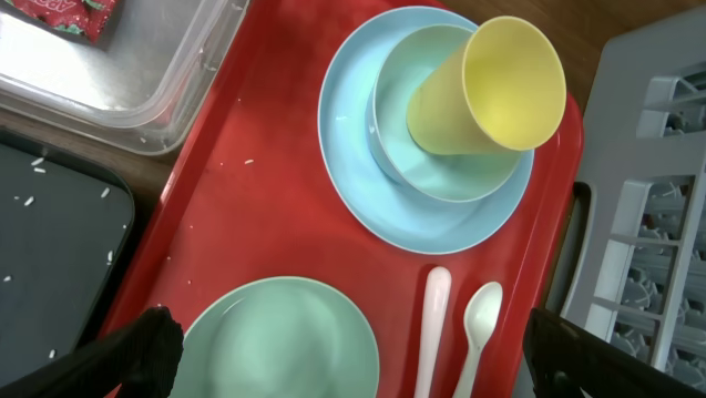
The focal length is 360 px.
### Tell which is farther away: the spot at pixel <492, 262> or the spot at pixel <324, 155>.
the spot at pixel <492, 262>

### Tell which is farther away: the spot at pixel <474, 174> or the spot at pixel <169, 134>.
the spot at pixel <474, 174>

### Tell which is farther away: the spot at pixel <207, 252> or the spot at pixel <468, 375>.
the spot at pixel <468, 375>

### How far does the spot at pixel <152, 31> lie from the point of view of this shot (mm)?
227 millimeters

